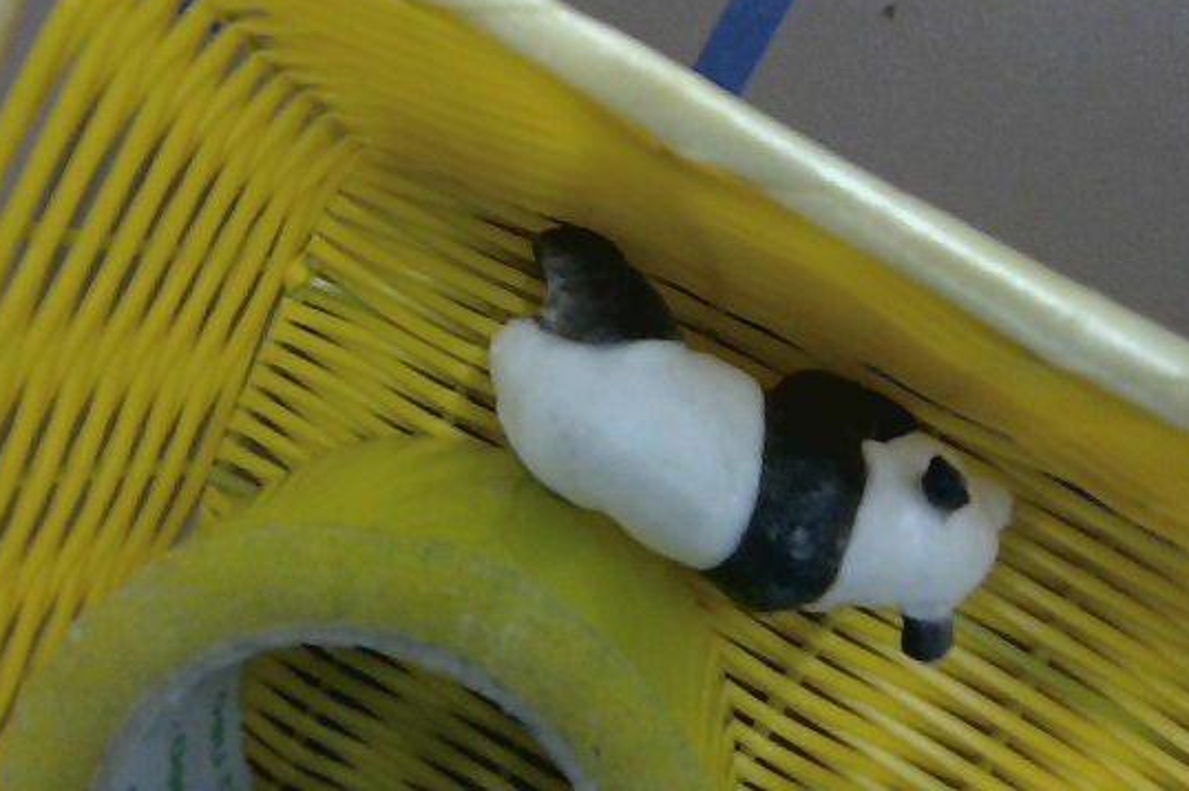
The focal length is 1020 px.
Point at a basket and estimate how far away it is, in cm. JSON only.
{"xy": [188, 255], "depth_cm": 17.0}
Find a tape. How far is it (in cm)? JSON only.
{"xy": [421, 549], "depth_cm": 14.1}
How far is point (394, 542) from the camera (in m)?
0.14
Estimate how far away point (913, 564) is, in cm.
14.4
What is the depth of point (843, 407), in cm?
15.7
